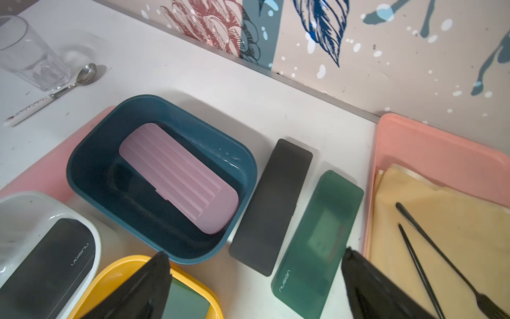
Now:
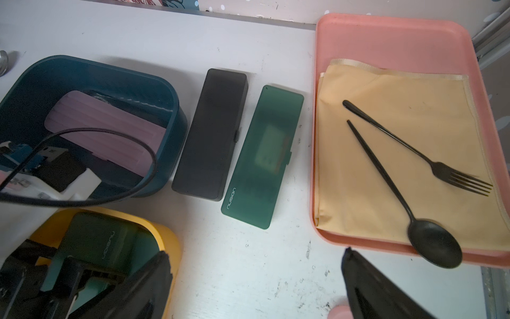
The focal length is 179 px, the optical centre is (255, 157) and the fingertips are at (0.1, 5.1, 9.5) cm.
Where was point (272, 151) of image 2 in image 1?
[326, 237]
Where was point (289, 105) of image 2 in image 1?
[349, 196]
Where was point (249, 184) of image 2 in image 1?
[302, 267]
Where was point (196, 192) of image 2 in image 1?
[251, 263]
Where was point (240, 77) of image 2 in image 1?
[307, 156]
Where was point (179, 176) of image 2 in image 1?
[237, 241]
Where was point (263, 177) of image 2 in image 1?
[316, 264]
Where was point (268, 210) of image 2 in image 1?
[319, 304]
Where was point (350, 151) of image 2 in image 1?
[399, 257]
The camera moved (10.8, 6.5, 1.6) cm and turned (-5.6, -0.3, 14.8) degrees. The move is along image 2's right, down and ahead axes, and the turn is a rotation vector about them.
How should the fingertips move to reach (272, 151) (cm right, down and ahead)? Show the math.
Match in image 1: (326, 237)
Lens distortion: small
With the camera's turn undone = (326, 237) rotated by (5.6, 0.3, -14.8) degrees = (340, 197)
Shift in x = 340 - 272 = 68 px
Pixels from centre = 340 - 255 = 85 px
Depth = (focal length × move right - pixels from centre × move ahead) / shift = (179 × 10.8 - 85 × 1.6) / 68 = (1933.2 - 136) / 68 = 1797.2 / 68 = 26.4 cm
Right of the camera = (x - centre x) × depth / focal length = (272 - 255) × 26.4 / 179 = 2.5 cm
Down from the camera = (y - centre y) × depth / focal length = (151 - 157) × 26.4 / 179 = -0.9 cm
Offset = (right, down, depth) - fingertips = (2.5, -0.9, 26.4) - (0.1, 5.1, 9.5) = (2.4, -6.0, 16.9) cm
Is that point where the fingertips would close? no
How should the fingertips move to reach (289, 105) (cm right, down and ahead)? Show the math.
Match in image 1: (349, 196)
Lens distortion: small
With the camera's turn undone = (349, 196) rotated by (5.6, 0.3, -14.8) degrees = (354, 153)
Shift in x = 354 - 289 = 65 px
Pixels from centre = 354 - 255 = 99 px
Depth = (focal length × move right - pixels from centre × move ahead) / shift = (179 × 10.8 - 99 × 1.6) / 65 = (1933.2 - 158.4) / 65 = 1774.8 / 65 = 27.3 cm
Right of the camera ≈ 5.2 cm
Down from the camera ≈ -7.4 cm
Offset = (right, down, depth) - fingertips = (5.2, -7.4, 27.3) - (0.1, 5.1, 9.5) = (5.1, -12.5, 17.8) cm
Is that point where the fingertips would close? no
